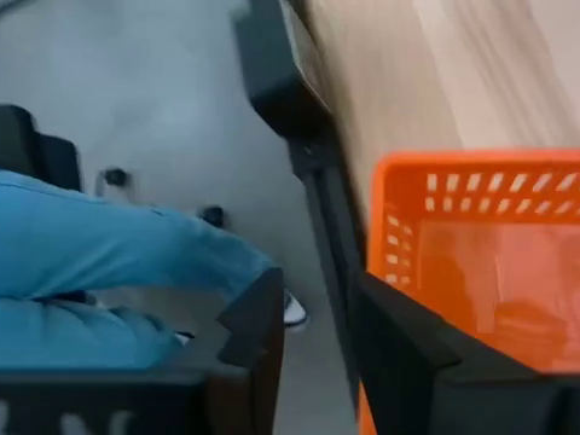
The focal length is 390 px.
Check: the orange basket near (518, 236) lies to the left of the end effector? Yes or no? no
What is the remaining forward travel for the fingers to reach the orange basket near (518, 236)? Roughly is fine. Roughly 6 centimetres ahead of the tips.
